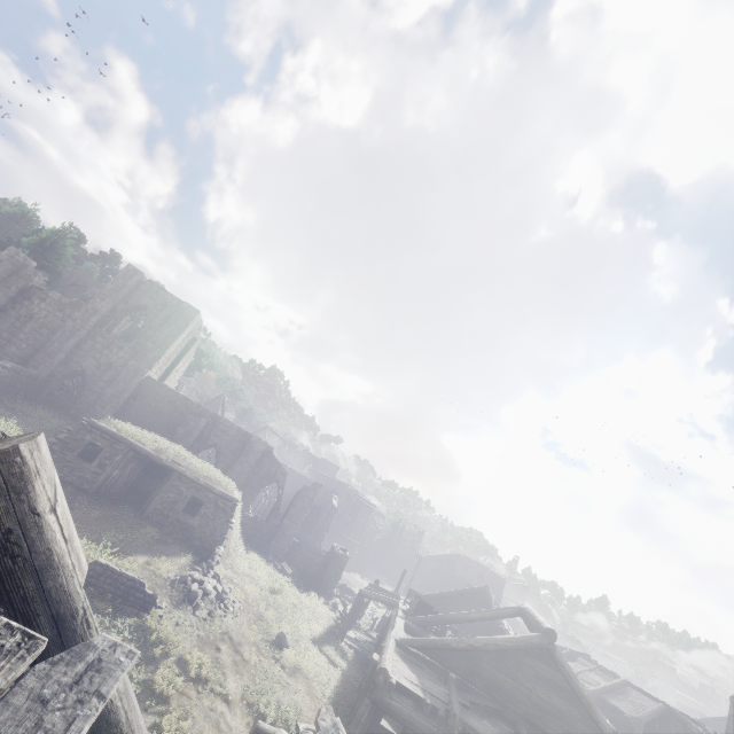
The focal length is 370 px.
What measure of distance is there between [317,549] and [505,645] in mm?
23476

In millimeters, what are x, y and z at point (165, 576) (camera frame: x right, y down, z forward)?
(-8059, 8381, 14695)

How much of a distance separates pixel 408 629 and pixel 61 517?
59.2 ft

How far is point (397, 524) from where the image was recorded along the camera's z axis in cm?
6781

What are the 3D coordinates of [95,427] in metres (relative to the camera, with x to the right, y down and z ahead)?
(-13.23, 2.94, 17.91)

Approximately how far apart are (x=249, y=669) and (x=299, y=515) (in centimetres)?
1488

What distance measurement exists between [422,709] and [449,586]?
5332cm

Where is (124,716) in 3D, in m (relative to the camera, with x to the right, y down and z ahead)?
(-1.84, 2.65, 2.78)

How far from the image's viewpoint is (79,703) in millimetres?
1691

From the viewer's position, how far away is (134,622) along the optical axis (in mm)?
11945

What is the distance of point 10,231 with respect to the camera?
6112 centimetres

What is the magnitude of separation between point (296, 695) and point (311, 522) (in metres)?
26.6

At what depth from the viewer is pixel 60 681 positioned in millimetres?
1720

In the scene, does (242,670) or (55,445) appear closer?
(242,670)

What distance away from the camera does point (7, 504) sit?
7.55ft

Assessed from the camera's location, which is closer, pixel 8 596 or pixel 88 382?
pixel 8 596

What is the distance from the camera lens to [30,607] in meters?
2.40

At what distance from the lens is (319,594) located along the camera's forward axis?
88.0 feet

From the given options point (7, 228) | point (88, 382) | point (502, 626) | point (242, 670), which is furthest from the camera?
point (7, 228)

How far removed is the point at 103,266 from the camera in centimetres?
6706

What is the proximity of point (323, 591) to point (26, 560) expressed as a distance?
2950 cm

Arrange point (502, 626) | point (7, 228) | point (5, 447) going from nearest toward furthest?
point (5, 447) → point (502, 626) → point (7, 228)

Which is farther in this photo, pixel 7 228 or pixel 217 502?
pixel 7 228
